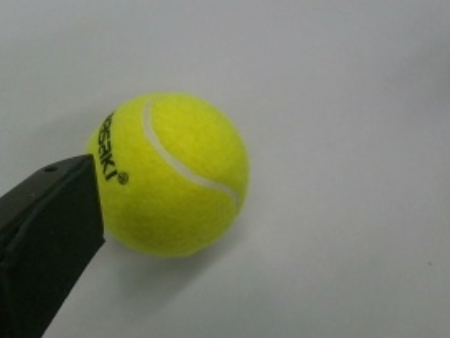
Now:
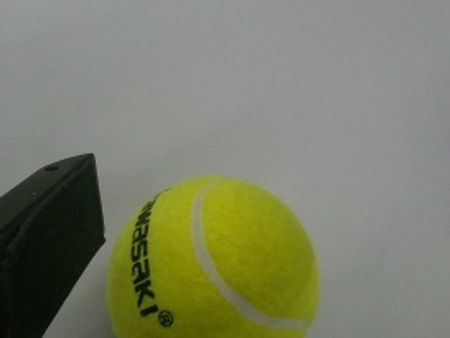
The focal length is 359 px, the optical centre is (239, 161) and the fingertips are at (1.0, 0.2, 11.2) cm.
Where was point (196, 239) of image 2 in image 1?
[146, 127]
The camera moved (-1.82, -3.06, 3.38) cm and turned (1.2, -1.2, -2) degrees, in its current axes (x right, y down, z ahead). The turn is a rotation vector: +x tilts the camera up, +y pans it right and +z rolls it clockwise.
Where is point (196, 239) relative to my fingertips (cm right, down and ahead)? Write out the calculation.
In image 1: (146, 127)
Lens distortion: small
With the camera's turn undone = (146, 127) rotated by (-1.2, 1.2, 2) degrees = (155, 132)
Shift in y = 132 - 239 = -107 px
Pixels from centre = 132 - 161 = -29 px
Depth = (focal length · move down - pixels from centre · move ahead) / shift = (359 · (-3.06) - (-29) · 3.38) / (-107) = (-1098.54 - (-98.02)) / (-107) = -1000.52 / (-107) = 9.4 cm
Right of the camera = (x - centre x) · depth / focal length = (196 - 239) · 9.4 / 359 = -1.1 cm
Down from the camera = (y - centre y) · depth / focal length = (239 - 161) · 9.4 / 359 = 2.0 cm
Offset = (right, down, depth) - fingertips = (-1.1, 2.0, 9.4) - (1.0, 0.2, 11.2) = (-2.1, 1.8, -1.8) cm
Is that point where the fingertips would close? maybe
